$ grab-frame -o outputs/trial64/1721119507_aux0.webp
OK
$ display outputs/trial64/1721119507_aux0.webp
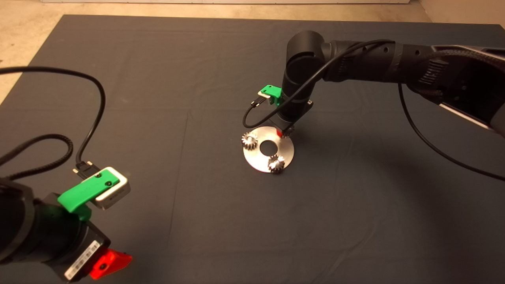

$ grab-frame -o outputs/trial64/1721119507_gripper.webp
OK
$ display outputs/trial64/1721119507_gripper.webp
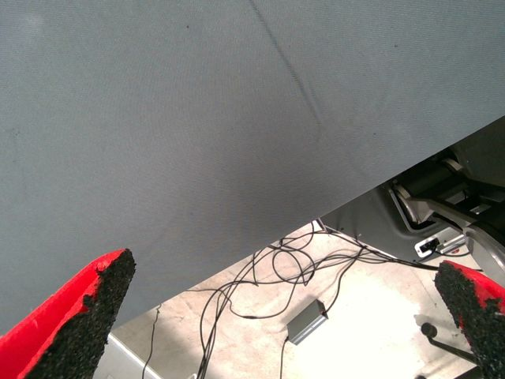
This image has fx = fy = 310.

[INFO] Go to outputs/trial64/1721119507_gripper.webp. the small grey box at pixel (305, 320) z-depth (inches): 56
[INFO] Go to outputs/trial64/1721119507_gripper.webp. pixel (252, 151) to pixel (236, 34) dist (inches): 3
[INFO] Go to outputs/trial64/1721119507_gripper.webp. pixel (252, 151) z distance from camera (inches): 9
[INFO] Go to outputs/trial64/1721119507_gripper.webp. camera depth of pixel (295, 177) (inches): 10
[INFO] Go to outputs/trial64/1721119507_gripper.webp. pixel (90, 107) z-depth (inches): 9
